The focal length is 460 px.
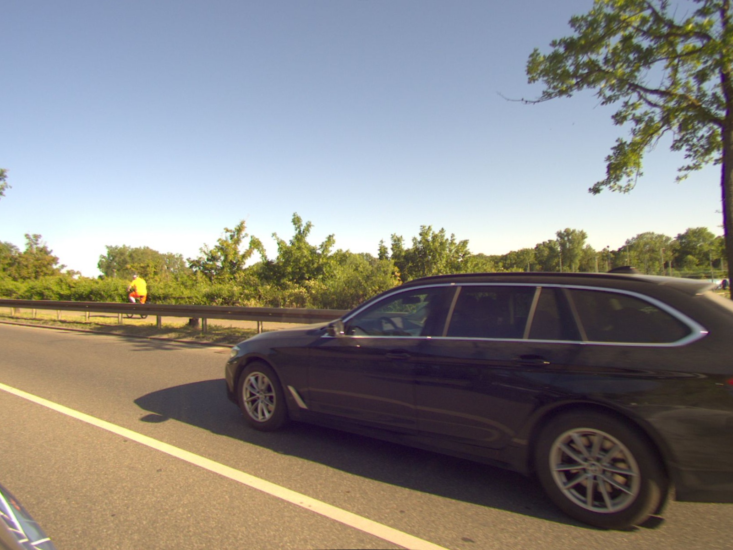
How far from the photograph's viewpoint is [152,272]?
3117 cm

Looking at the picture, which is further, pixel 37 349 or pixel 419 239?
pixel 419 239

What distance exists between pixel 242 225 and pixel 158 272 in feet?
39.4

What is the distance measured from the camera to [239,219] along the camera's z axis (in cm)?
2172

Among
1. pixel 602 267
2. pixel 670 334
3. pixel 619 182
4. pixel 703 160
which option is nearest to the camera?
pixel 670 334

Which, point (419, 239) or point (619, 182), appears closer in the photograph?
point (619, 182)

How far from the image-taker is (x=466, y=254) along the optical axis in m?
18.2

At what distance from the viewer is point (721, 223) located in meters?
6.66

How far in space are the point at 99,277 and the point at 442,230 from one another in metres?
18.5

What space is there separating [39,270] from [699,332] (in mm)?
40394

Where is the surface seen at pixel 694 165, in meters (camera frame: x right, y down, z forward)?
(5.31, -1.73, 7.42)

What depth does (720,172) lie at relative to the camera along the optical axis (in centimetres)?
642

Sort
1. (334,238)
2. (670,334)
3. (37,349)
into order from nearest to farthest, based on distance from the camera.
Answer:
(670,334) → (37,349) → (334,238)

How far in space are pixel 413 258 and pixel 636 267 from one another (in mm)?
14403

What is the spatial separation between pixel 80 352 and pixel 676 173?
38.5 ft

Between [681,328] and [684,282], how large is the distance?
1.15 feet

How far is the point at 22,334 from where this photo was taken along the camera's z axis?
13.0 meters

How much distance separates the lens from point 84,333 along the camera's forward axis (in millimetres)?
12993

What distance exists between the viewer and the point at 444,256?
15.8 meters

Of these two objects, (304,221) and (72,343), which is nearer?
(72,343)

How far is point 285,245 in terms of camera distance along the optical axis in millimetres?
19239

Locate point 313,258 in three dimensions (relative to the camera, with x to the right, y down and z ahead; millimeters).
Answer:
(-1928, -588, 16598)

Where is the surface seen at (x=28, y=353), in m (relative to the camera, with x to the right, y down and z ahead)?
(-7.03, 1.58, 9.48)
